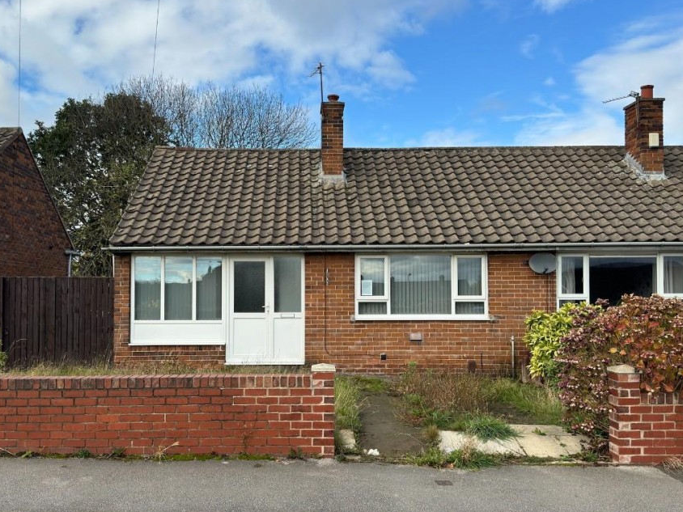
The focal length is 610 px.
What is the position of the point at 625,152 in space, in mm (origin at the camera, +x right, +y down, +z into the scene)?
(6655, -2417, 14878)

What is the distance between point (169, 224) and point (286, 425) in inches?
267

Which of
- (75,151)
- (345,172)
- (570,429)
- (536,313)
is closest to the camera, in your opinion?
(570,429)

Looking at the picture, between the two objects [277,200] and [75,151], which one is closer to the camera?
[277,200]

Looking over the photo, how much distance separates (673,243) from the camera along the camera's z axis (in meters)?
11.6

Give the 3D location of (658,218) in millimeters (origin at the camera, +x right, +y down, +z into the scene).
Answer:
(6132, -711, 12288)

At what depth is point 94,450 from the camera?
5.94 meters

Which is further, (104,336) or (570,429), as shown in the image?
(104,336)

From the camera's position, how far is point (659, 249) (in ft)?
39.3

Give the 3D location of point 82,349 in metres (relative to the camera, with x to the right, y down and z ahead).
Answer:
(-5.10, 1.85, 11.77)

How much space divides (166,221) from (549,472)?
8593 millimetres

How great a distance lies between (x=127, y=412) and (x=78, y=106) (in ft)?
86.1

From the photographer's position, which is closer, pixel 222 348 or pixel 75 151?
pixel 222 348

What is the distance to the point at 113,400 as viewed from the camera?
19.7 feet

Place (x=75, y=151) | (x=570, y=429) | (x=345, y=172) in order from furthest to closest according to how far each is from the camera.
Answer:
(x=75, y=151) > (x=345, y=172) > (x=570, y=429)

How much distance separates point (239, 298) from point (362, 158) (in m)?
5.16

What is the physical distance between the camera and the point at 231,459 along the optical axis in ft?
19.5

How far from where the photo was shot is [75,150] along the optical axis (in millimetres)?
28146

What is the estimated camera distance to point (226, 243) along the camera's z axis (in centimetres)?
1136

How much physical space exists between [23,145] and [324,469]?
1434 cm

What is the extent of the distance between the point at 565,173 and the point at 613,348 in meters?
8.56

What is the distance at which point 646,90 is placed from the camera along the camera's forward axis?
1420 cm

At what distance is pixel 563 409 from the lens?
7890 millimetres
